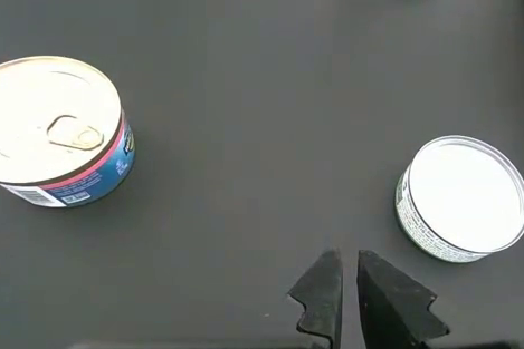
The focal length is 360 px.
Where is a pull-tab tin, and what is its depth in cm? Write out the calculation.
Location: (41, 128)
Edges: (45, 56), (45, 206)
Size in the image = 206 − 56 = 150 px
Actual size ≈ 9.0 cm
Distance from the camera = focal length × actual size / size in the image = 360 × 9.0 / 150 = 21.6 cm
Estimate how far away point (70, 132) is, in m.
0.202
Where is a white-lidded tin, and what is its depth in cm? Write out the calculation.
Location: (465, 199)
Edges: (408, 165), (518, 238)
Size in the image = √((518 − 408)² + (238 − 165)²) = 132 px
Actual size ≈ 8.5 cm
Distance from the camera = focal length × actual size / size in the image = 360 × 8.5 / 132 = 23.2 cm
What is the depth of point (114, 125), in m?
0.207
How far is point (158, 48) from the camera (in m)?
0.287
